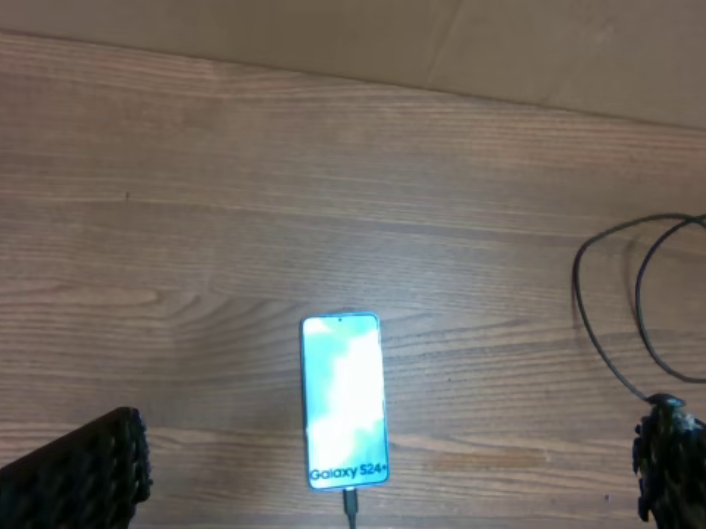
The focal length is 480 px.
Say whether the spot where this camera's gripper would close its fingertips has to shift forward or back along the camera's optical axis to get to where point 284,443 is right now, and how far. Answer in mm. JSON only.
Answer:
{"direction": "forward", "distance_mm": 351}

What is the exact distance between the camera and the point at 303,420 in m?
0.450

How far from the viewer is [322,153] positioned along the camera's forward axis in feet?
1.693

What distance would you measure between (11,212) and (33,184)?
33mm

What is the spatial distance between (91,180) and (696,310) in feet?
2.191

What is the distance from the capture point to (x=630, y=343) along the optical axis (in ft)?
1.661

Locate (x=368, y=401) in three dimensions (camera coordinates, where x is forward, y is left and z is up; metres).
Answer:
(0.456, -0.015, -0.131)

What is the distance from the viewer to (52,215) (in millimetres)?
470

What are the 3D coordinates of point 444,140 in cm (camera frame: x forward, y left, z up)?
(53.6, -10.5, 14.1)

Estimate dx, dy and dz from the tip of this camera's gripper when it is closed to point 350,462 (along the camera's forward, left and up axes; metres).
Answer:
(0.346, 0.006, -0.149)

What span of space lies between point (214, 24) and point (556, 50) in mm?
345

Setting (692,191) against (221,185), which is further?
(692,191)

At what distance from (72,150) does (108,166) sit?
3.8 centimetres

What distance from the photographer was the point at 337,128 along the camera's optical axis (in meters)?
0.525

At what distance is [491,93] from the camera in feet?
1.796

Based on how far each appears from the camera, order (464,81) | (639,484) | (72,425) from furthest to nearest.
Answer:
(464,81), (72,425), (639,484)

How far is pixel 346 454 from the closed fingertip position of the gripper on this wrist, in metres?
0.376

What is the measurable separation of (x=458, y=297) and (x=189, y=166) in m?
0.308

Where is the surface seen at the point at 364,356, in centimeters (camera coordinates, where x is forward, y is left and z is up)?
(46.4, -1.1, -8.9)

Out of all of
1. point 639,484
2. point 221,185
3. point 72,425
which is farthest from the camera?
point 221,185

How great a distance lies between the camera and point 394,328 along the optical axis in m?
0.482

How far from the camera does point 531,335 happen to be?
0.496 metres

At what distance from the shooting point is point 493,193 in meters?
0.528

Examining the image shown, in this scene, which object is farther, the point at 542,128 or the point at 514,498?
the point at 542,128

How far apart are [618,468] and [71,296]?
56.6 centimetres

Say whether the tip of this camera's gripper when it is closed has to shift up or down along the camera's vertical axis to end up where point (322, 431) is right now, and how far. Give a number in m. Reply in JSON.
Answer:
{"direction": "down", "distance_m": 0.121}
